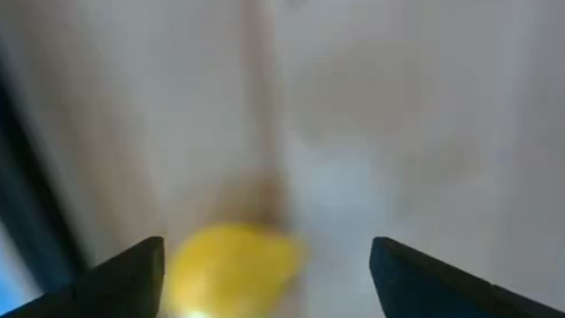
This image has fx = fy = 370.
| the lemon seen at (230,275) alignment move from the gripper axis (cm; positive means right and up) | (-1.6, -2.9) |
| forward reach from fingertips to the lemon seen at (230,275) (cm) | 3.5 |
